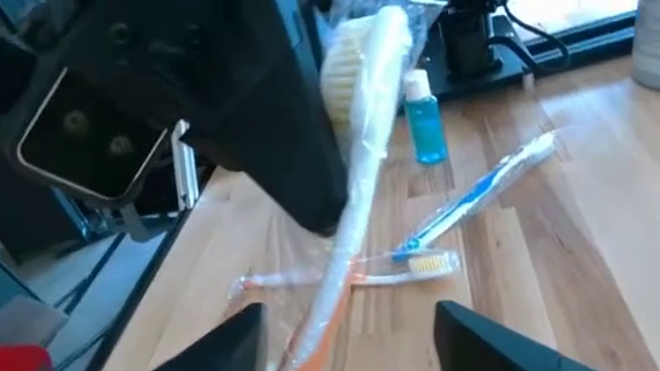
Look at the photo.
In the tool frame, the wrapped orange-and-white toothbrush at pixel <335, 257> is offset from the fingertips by 0.6 cm left, 1.9 cm up and 0.8 cm back.
